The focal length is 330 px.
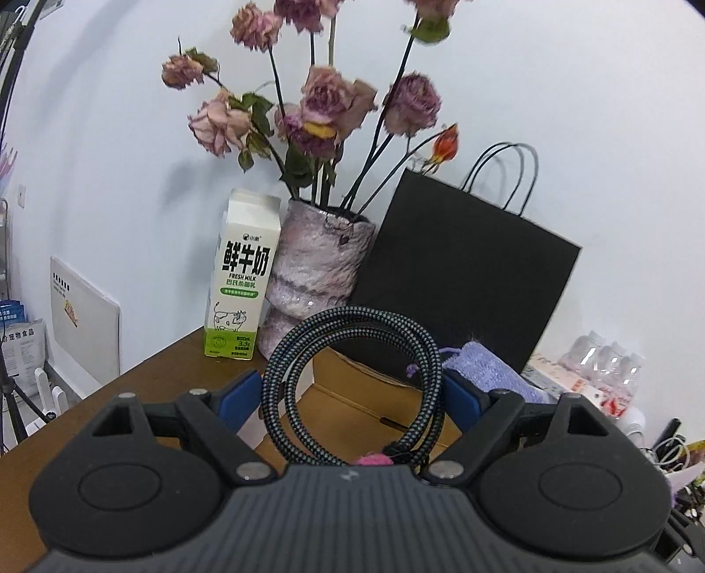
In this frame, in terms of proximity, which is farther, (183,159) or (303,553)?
(183,159)

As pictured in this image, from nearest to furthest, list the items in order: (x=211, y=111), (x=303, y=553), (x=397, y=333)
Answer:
(x=303, y=553) < (x=397, y=333) < (x=211, y=111)

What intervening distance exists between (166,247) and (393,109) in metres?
0.546

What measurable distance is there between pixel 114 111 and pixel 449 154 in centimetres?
81.9

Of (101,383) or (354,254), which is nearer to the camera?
(354,254)

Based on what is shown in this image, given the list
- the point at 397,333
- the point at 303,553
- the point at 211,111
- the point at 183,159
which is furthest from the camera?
the point at 183,159

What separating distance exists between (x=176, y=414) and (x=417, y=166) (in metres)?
0.474

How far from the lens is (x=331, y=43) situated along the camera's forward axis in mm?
314

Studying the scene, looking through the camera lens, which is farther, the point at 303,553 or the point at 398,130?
the point at 398,130

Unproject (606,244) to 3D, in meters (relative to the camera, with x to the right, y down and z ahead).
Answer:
(0.432, -0.084, 0.428)

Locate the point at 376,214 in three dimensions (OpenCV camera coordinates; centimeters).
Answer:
(4.0, -12.5, 50.8)

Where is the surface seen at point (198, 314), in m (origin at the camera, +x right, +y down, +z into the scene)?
(-0.319, 0.042, 0.635)

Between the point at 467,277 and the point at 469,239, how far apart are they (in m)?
0.047

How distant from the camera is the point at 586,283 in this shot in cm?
45.3

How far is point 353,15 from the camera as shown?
1.395 ft

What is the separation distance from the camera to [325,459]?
0.396 ft

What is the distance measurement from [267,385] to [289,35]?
1.990ft

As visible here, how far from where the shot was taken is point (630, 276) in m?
0.426

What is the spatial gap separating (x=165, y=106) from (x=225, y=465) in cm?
75.1

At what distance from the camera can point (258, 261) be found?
412mm

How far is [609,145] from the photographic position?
384 millimetres

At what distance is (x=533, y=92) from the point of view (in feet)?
1.306

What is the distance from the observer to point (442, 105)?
442 mm
